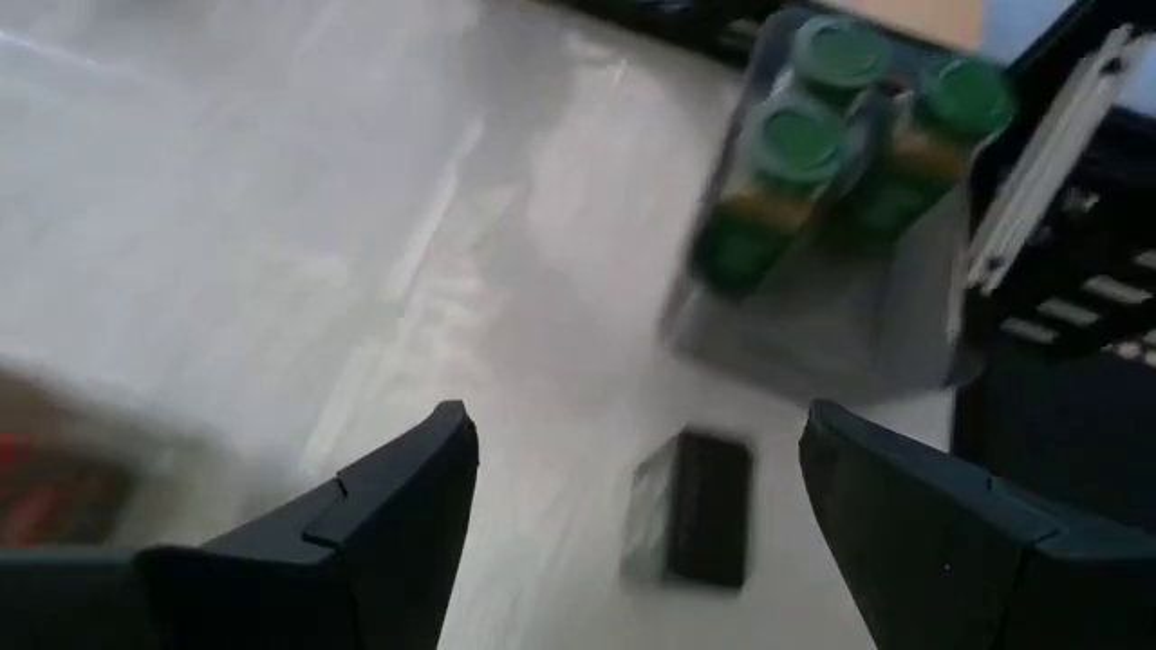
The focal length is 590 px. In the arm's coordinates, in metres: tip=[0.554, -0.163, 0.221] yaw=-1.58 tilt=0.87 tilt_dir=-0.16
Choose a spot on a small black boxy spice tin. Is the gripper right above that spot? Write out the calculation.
Small black boxy spice tin: at (690, 511)
Spot straight below the gripper: (536, 567)
Gap right in the image: about 0.046 m
Gap up in the image: about 0.008 m
Image right, in the arm's axes = (cos(yaw), sin(yaw)) = (cos(-1.58), sin(-1.58)) = (-0.009, -1.000)
Image up, in the arm's axes = (-sin(yaw), cos(yaw)) = (1.000, -0.009)
Move = gap right * image right + gap up * image up = 0.046 * (-0.009, -1.000) + 0.008 * (1.000, -0.009) = (0.008, -0.046) m
Target = tip + move = (0.554, -0.163) + (0.008, -0.046) = (0.562, -0.209) m
Distance to move = sqrt(0.008^2 + (-0.046)^2) = 0.047 m
Lined up (within 0.02 m)? 0.047 >= 0.02, so no
